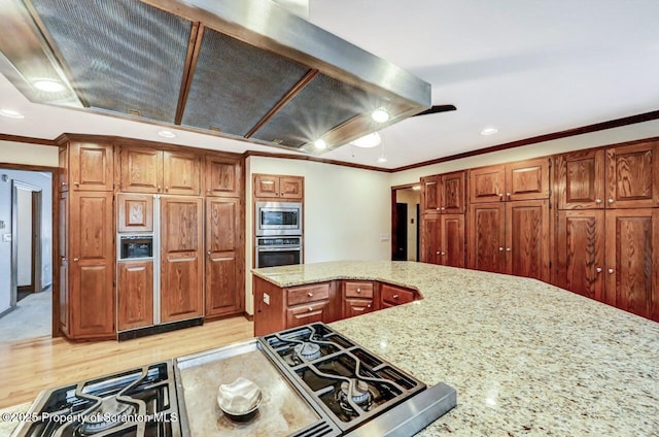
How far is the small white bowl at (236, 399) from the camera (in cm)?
65.6
